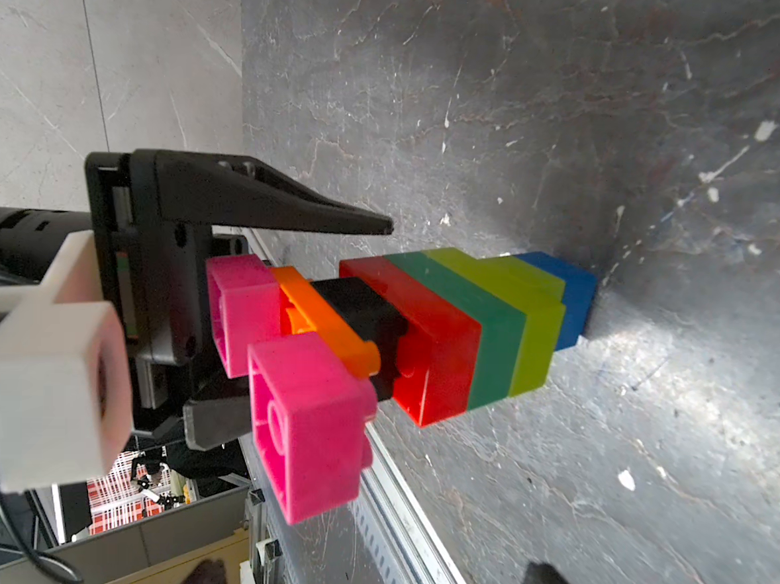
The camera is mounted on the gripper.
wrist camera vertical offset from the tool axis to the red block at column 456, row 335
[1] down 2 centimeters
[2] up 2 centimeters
[2] up 2 centimeters
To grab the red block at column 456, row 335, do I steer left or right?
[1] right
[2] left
[1] right
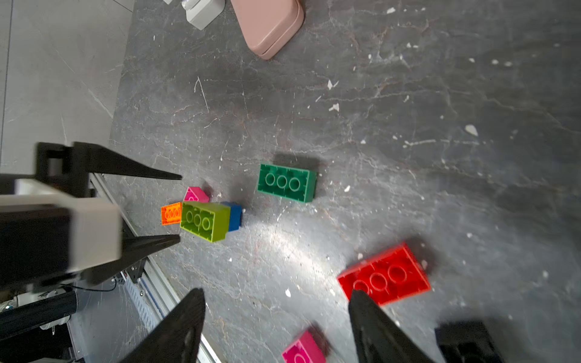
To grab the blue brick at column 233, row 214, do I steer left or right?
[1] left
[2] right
[1] left
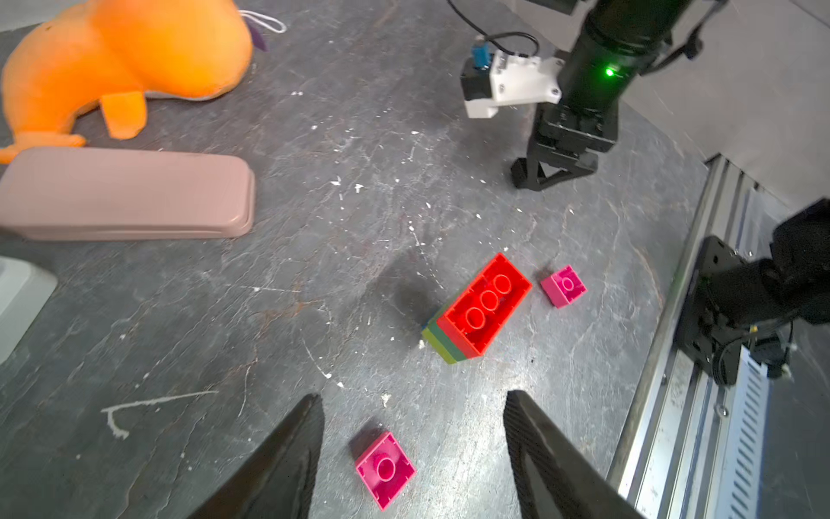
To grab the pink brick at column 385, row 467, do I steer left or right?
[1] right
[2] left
[2] left
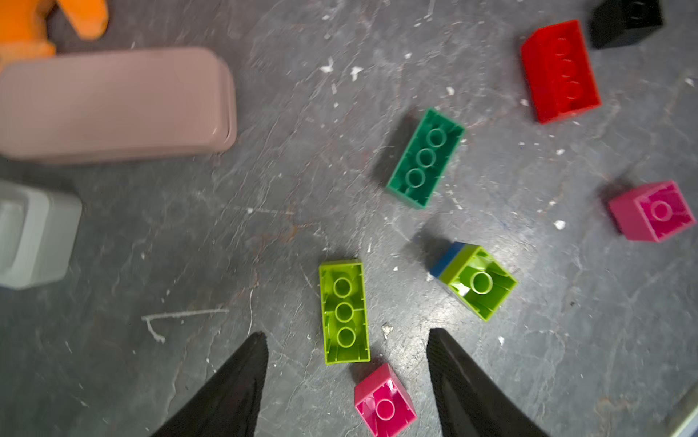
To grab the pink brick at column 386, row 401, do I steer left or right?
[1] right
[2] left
[1] right
